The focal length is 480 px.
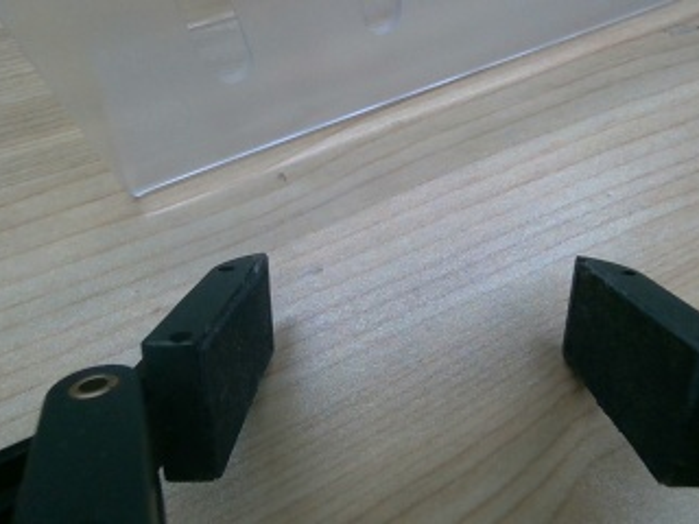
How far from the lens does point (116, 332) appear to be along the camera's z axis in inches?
4.46

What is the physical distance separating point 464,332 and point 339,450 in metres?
0.038

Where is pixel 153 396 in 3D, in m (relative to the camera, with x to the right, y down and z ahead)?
(-0.027, 0.019, 0.067)

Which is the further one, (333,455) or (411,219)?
(411,219)

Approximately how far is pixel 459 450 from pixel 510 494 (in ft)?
0.040

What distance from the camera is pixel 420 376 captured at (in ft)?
0.342

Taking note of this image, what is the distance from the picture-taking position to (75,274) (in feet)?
0.399

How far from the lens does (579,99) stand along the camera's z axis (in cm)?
14.3

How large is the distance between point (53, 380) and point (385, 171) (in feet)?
0.312

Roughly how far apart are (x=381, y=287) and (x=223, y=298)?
4.7 cm

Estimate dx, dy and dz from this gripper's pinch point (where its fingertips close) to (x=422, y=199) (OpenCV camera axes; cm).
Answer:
(0.4, -2.4, 1.4)

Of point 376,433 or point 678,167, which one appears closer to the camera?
point 376,433

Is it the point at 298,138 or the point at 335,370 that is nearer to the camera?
the point at 335,370

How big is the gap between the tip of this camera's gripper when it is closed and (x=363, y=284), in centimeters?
1.2

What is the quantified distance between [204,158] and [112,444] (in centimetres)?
8.9

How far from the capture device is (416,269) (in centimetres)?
11.7

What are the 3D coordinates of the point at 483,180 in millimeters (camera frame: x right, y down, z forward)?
(37, -23, 130)

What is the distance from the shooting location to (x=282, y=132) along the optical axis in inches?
5.22

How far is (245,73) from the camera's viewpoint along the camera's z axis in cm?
11.2

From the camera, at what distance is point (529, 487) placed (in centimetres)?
9.2

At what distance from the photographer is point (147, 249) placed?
124 mm

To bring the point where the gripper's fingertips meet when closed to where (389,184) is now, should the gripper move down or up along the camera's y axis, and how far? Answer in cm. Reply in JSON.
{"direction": "up", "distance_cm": 2.9}

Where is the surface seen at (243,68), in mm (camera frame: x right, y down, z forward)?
(-24, -45, 111)

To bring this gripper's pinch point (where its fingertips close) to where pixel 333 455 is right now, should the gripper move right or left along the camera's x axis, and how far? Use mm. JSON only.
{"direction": "left", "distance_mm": 19}

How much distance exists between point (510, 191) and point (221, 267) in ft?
0.262

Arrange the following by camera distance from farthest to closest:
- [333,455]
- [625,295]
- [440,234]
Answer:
[440,234] → [333,455] → [625,295]

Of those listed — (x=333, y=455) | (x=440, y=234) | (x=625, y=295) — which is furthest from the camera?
(x=440, y=234)
